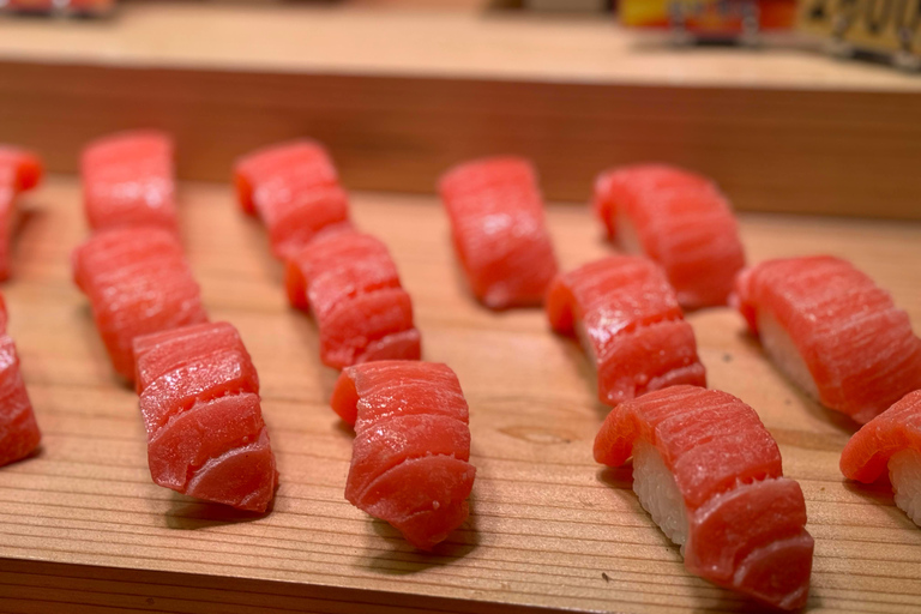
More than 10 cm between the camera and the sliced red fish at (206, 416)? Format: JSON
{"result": true}
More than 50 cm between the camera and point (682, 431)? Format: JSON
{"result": false}
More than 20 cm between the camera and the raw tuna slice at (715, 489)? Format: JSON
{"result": true}
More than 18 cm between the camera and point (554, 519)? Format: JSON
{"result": true}
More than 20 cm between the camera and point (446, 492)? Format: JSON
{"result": true}
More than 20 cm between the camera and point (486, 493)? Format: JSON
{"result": true}
